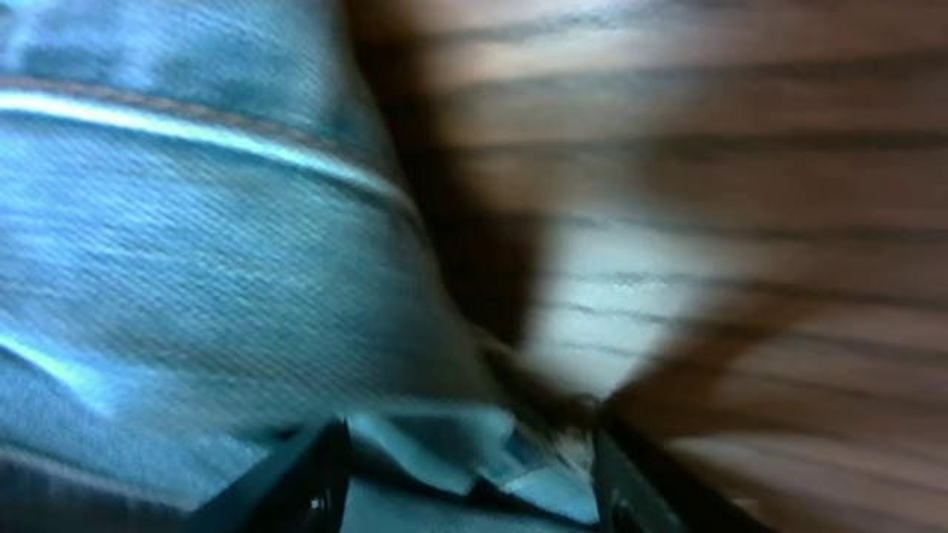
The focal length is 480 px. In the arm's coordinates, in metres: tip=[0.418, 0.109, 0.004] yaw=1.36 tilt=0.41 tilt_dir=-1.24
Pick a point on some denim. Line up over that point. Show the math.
Denim: pixel (228, 313)
Spot straight below the gripper: (471, 434)
Error right in the image ≈ -0.039 m
Error up in the image ≈ 0.030 m
Image right, in the arm's axes = (cos(yaw), sin(yaw)) = (cos(1.36), sin(1.36)) = (0.209, 0.978)
Image up, in the arm's axes = (-sin(yaw), cos(yaw)) = (-0.978, 0.209)
Move = error right * image right + error up * image up = -0.039 * (0.209, 0.978) + 0.030 * (-0.978, 0.209) = (-0.037, -0.032) m
New position = tip + move = (0.418, 0.109) + (-0.037, -0.032) = (0.381, 0.077) m
Length of the move = sqrt((-0.037)^2 + (-0.032)^2) = 0.049 m
Already lined up (within 0.02 m)? 0.049 >= 0.02, so no
